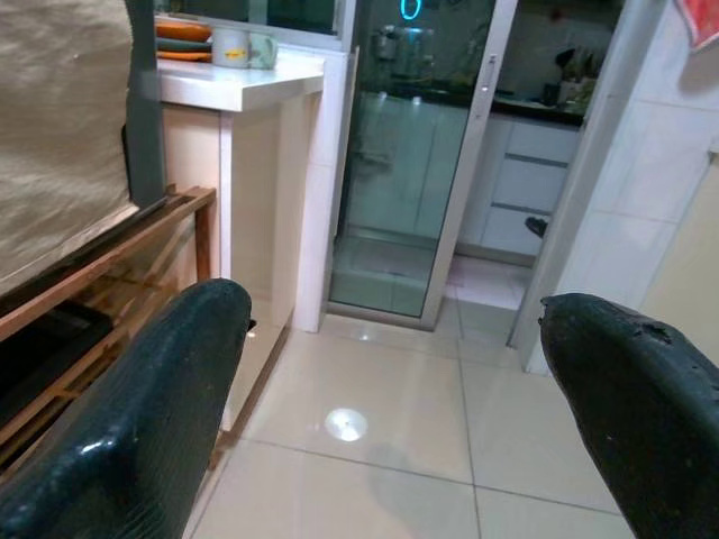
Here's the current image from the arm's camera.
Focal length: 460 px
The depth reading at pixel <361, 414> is 112.1 cm.
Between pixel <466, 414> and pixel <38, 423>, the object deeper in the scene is pixel <466, 414>.
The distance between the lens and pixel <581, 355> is 8.5 cm.
